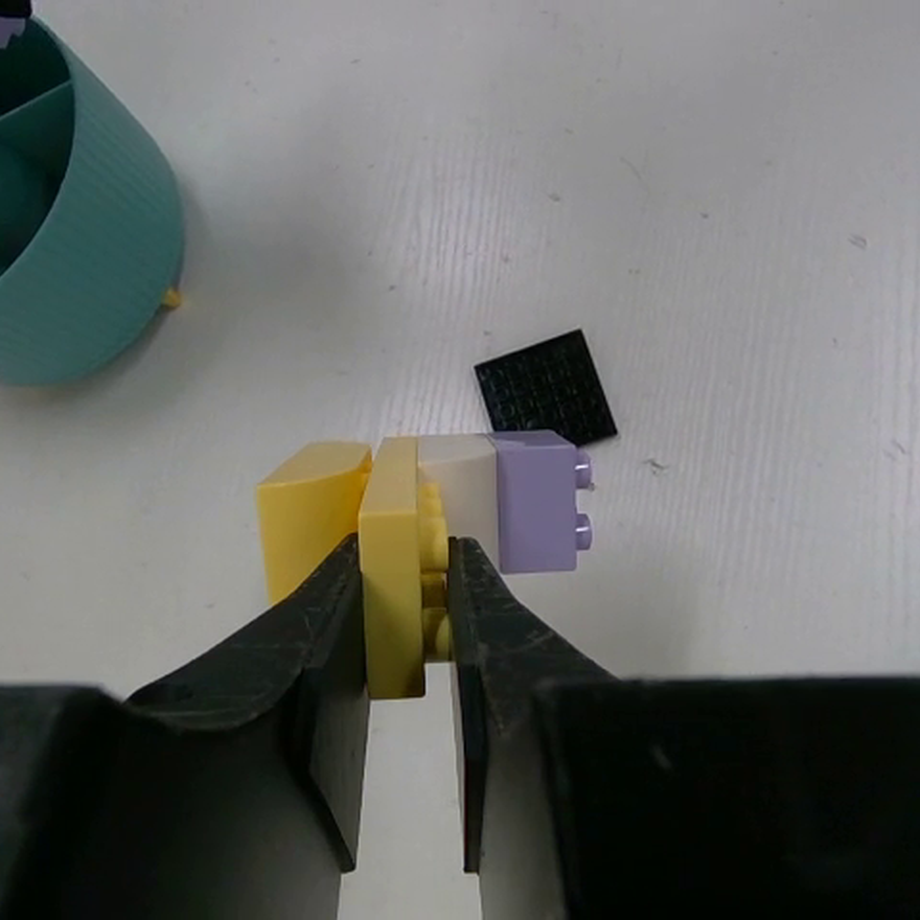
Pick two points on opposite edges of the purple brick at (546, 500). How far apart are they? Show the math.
Physical span ≈ 1.9 cm
Edges: (498, 504), (574, 499)
Apparent span = √((574 - 498)² + (504 - 499)²) = 76 px
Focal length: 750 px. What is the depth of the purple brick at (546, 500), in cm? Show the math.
Distance = focal length · physical span / apparent span = 750 · 1.9 / 76 = 18.8 cm
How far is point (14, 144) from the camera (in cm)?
30.1
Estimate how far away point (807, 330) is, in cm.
29.3
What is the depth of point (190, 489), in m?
0.345
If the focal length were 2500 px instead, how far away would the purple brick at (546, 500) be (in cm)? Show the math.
Distance = focal length · physical span / apparent span = 2500 · 1.9 / 76 = 62.5 cm
